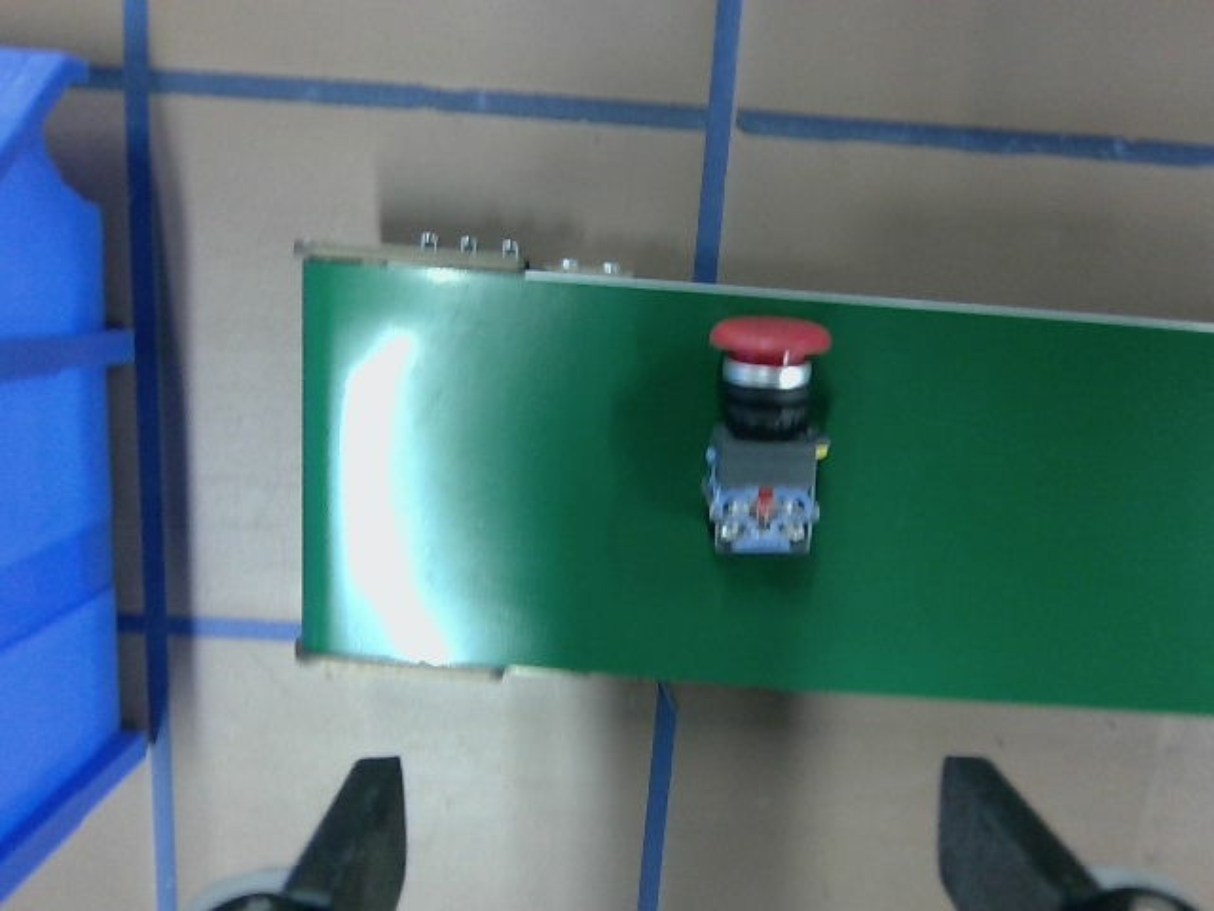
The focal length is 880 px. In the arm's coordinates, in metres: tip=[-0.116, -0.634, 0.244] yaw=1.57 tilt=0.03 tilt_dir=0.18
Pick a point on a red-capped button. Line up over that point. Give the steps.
Red-capped button: pixel (752, 340)
Spot straight below the gripper: (646, 548)
Offset right in the picture ≈ 0.037 m
Offset up in the picture ≈ 0.076 m
Picture right, in the arm's axes = (cos(yaw), sin(yaw)) = (cos(1.57), sin(1.57)) = (0.001, 1.000)
Picture up, in the arm's axes = (-sin(yaw), cos(yaw)) = (-1.000, 0.001)
Move = offset right × picture right + offset up × picture up = 0.037 × (0.001, 1.000) + 0.076 × (-1.000, 0.001) = (-0.076, 0.037) m
Target = tip + move = (-0.116, -0.634) + (-0.076, 0.037) = (-0.192, -0.597) m
Length of the move = √((-0.076)² + 0.037²) = 0.085 m
Lined up before the move (within 0.02 m)? 0.085 ≥ 0.02, so no
